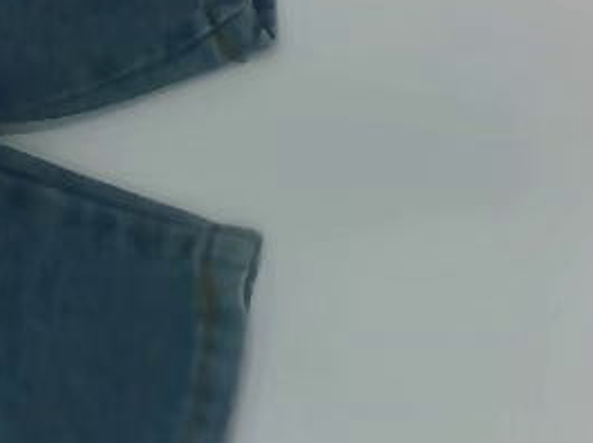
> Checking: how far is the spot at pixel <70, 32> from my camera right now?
488 mm
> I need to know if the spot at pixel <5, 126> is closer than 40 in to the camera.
Yes
